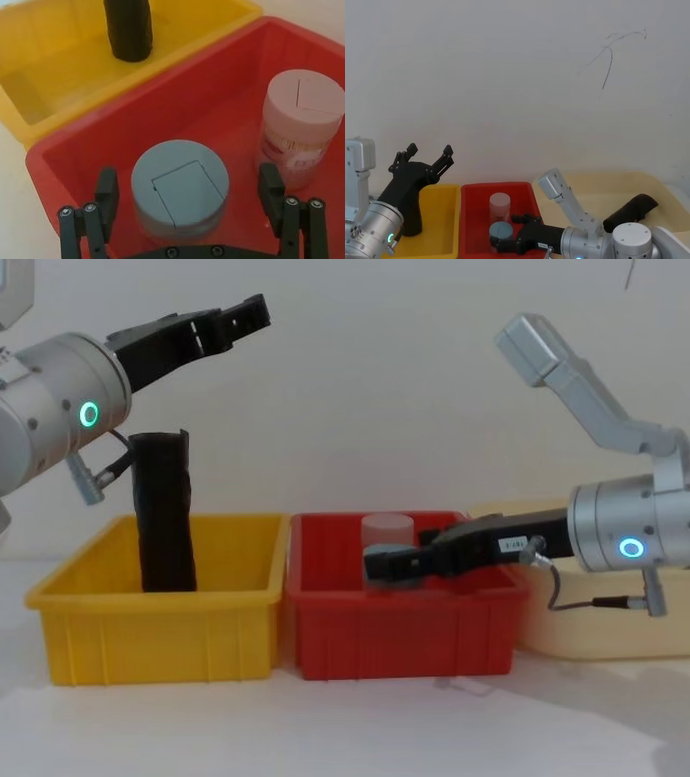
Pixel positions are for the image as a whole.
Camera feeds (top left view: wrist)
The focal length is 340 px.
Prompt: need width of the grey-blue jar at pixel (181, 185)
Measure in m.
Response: approx. 0.048 m

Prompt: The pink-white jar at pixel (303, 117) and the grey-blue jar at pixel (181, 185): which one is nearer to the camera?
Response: the grey-blue jar

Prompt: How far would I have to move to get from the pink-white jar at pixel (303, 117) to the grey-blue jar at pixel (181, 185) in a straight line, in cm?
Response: approx. 8.9 cm

